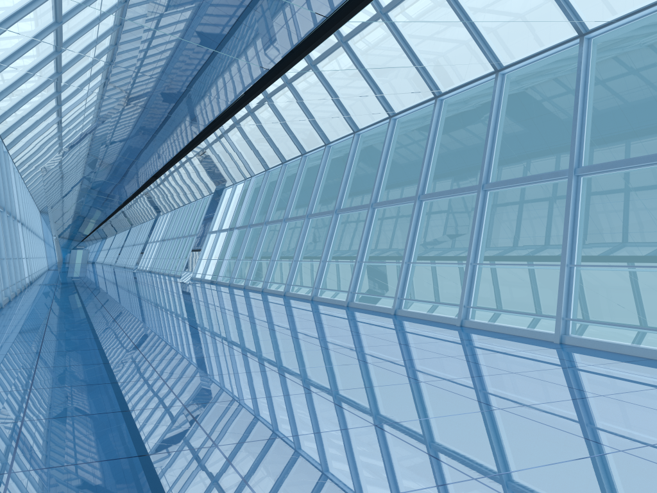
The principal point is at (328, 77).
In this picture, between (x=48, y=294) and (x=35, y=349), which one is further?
(x=48, y=294)

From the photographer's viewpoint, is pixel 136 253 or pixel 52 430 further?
pixel 136 253

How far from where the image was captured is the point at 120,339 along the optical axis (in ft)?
22.8

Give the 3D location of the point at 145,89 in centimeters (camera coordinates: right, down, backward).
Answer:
(-326, 22, -970)

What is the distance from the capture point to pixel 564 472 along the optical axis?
8.82 feet

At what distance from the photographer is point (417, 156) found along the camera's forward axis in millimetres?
43554

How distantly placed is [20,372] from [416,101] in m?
9.10

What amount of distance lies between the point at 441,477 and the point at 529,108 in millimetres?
52893

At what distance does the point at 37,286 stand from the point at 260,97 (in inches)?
596

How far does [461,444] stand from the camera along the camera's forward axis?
3.08 meters

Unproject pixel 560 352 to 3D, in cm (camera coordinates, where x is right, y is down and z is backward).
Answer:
(264, 314, -619)

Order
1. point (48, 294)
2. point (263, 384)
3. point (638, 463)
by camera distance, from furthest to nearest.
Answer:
1. point (48, 294)
2. point (263, 384)
3. point (638, 463)

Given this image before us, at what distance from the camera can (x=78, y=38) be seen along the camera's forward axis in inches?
318

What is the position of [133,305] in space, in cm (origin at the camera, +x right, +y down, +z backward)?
(-422, 495, -1177)

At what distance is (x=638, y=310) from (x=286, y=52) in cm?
5441

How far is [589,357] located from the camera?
231 inches

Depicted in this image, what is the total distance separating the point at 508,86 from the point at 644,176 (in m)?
16.1

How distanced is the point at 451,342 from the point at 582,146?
134 inches

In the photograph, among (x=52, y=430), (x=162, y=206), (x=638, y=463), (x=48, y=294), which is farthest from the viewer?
(x=162, y=206)

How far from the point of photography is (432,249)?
4059cm

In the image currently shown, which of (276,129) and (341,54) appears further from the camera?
(276,129)

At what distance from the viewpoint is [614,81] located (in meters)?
55.3

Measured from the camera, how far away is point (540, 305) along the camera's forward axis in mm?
45450
